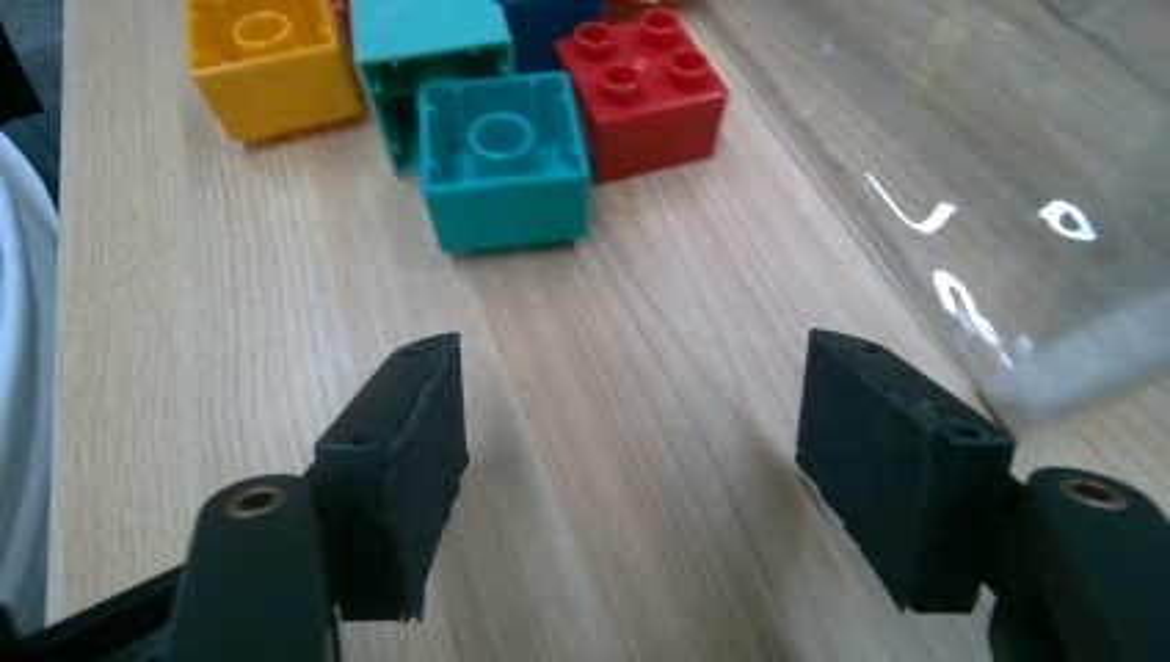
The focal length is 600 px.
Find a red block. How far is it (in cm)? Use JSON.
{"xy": [652, 92], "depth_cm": 13.3}
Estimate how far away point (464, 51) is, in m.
0.121
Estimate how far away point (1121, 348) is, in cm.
12.1
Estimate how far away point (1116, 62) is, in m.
0.169
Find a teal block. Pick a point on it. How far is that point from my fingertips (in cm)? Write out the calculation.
Where the fingertips would meet: at (631, 377), depth ~ 11.2 cm
Teal block: at (506, 158), depth ~ 11.6 cm
Forward = object depth - fingertip depth = 11.6 - 11.2 = 0.4 cm
Right of the fingertips ~ -2.4 cm
Down from the fingertips ~ -4.2 cm
Distance = sqrt(forward**2 + right**2 + down**2) = sqrt(0.4**2 + (-2.4)**2 + (-4.2)**2) = 4.9 cm
